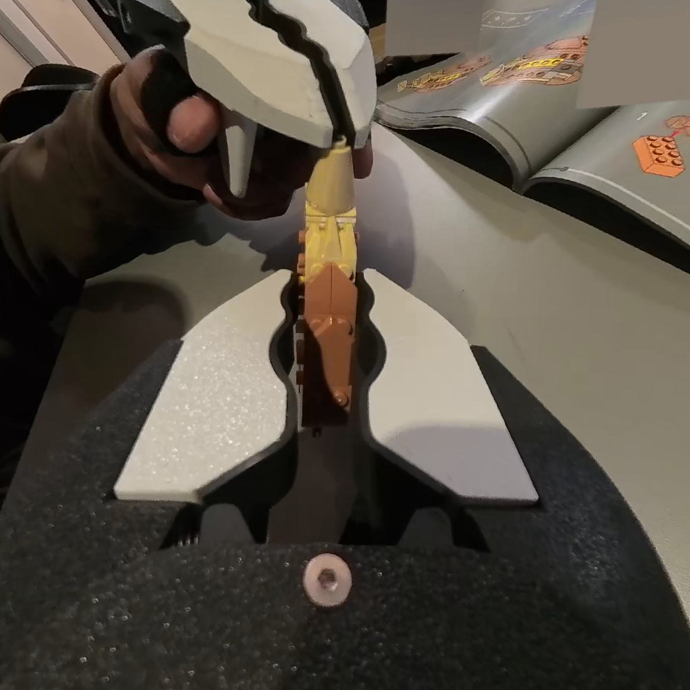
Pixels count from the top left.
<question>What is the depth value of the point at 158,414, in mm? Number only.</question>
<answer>76</answer>
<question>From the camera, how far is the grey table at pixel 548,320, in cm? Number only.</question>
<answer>16.8</answer>
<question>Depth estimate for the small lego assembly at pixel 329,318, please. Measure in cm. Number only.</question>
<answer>12.0</answer>
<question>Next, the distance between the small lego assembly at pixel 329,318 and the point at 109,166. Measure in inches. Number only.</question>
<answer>8.0</answer>
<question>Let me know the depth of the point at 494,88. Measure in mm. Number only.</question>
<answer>200</answer>
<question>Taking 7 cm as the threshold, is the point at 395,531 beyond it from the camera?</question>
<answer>Yes.</answer>
